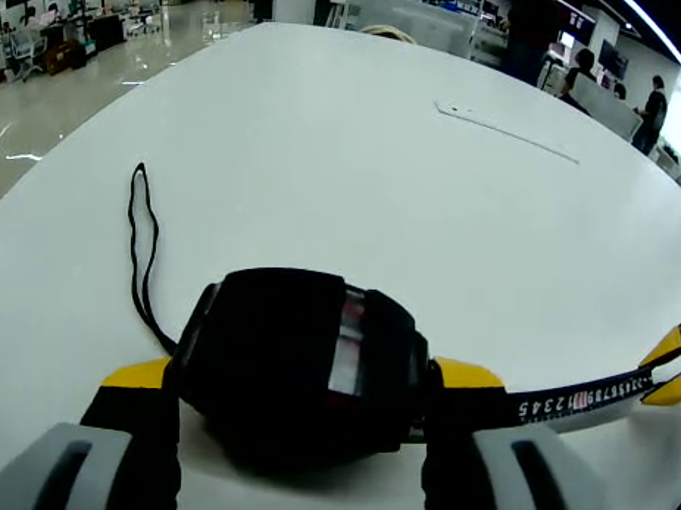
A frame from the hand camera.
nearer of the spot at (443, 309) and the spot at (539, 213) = The spot at (443, 309)
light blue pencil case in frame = No
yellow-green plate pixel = No yellow-green plate visible
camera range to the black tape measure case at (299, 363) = 7 cm
